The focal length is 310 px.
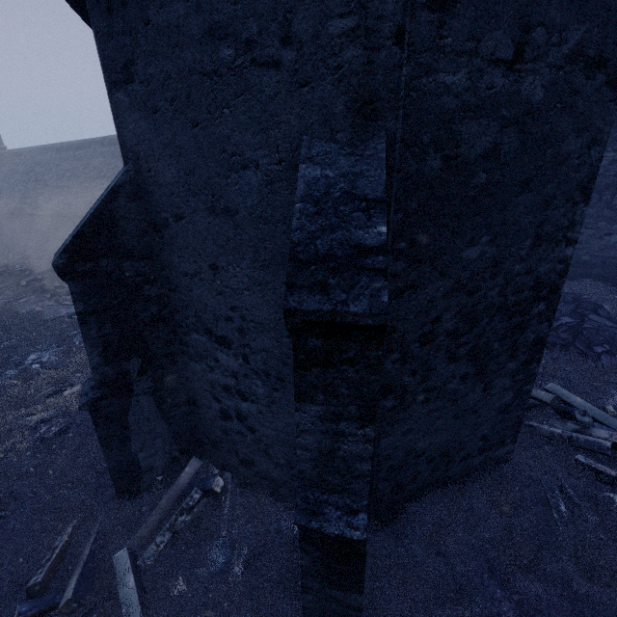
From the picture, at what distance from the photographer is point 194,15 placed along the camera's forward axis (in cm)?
270

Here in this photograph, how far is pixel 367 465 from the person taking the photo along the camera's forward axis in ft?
8.09

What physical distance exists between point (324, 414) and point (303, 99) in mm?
2529

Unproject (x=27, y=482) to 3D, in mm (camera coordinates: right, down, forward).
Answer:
(-4736, 2933, 5199)

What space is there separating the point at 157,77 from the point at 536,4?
3.49m

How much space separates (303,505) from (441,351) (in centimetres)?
228

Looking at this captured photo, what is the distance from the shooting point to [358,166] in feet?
7.86

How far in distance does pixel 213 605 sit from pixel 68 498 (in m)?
2.98

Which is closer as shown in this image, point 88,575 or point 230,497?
point 88,575

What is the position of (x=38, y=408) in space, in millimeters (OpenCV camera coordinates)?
(-6228, 2298, 7105)

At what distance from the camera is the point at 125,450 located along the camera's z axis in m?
4.53

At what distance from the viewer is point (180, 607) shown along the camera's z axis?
3.48 metres

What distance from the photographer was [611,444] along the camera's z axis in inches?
204

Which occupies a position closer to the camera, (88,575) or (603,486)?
(88,575)

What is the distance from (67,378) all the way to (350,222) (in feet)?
29.5

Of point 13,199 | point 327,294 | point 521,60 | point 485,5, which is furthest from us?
point 13,199

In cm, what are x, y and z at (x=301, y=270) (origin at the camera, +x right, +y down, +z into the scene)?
(-5, -26, 213)

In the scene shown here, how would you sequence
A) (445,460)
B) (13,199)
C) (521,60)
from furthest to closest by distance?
(13,199), (445,460), (521,60)

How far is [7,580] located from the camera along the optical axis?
3791 millimetres

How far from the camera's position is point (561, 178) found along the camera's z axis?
345 cm

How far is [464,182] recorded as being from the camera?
2.97m

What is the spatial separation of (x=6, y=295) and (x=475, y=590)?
20.6 metres

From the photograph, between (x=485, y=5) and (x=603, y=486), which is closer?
(x=485, y=5)
